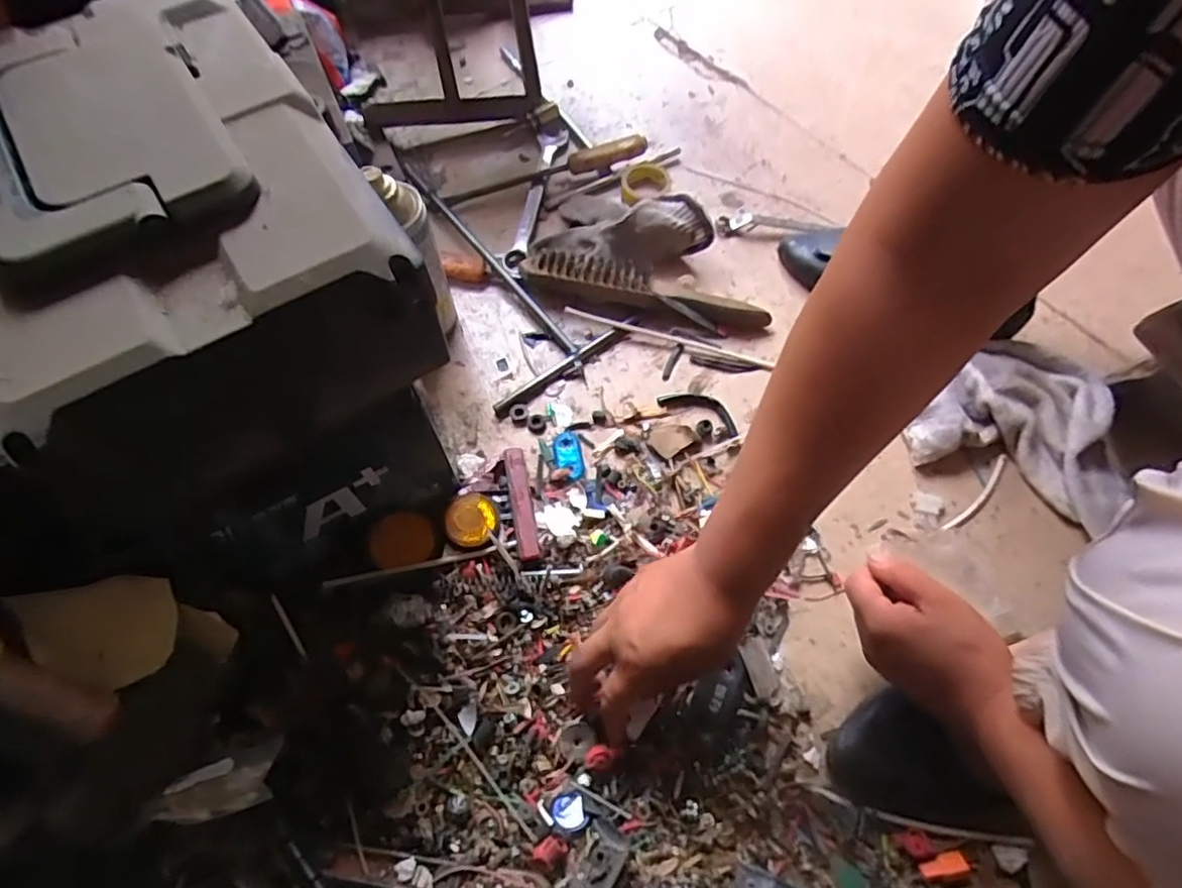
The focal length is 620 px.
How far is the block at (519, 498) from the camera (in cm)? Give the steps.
Edge pixels: (513, 447), (531, 562)
Actual size across the view ≈ 10.0 cm
Size in pixels = √((531 - 513)² + (562 - 447)²) = 116 px
Depth = focal length · actual size / size in pixels = 620 · 10.0 / 116 = 53.4 cm
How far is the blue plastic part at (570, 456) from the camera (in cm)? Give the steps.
Edge pixels: (565, 431), (574, 481)
Actual size across the view ≈ 4.6 cm
Size in pixels = √((574 - 565)² + (481 - 431)²) = 51 px
Depth = focal length · actual size / size in pixels = 620 · 4.6 / 51 = 55.9 cm
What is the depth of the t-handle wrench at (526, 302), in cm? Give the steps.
Edge pixels: (400, 161), (623, 338)
Actual size across the view ≈ 30.4 cm
Size in pixels = √((623 - 400)² + (338 - 161)²) = 285 px
Depth = focal length · actual size / size in pixels = 620 · 30.4 / 285 = 66.1 cm
